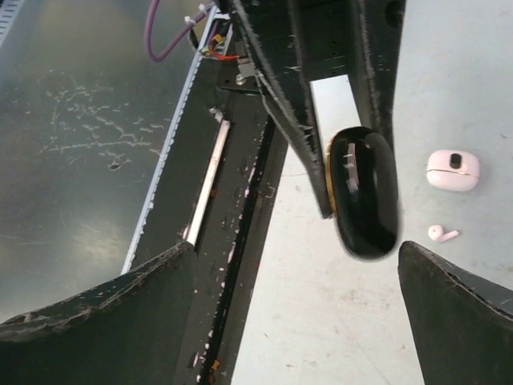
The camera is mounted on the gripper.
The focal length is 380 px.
<question>how far do the fingers have to go forward to get to the white charging case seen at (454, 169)
Tell me briefly.</question>
<answer>Approx. 20.1 cm.</answer>
<question>Could you work out how far sideways the hand must move to line up with the white charging case? Tell me briefly.</question>
<answer>My estimate is 16.9 cm right.</answer>
<question>Looking at this frame, how far are the fingertips from the white earbud? Tell me briefly.</question>
<answer>Around 28.8 cm to the white earbud.</answer>
